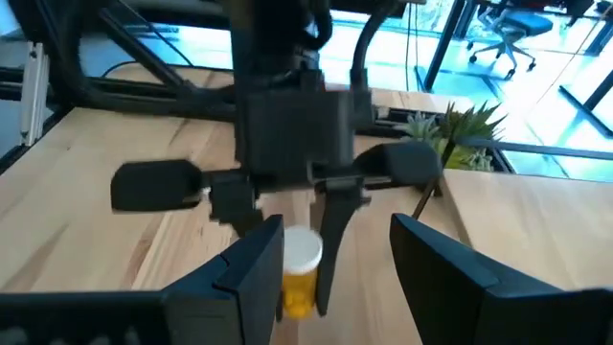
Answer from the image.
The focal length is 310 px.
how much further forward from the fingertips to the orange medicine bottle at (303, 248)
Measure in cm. Roughly 5 centimetres
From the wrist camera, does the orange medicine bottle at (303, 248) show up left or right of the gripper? Left
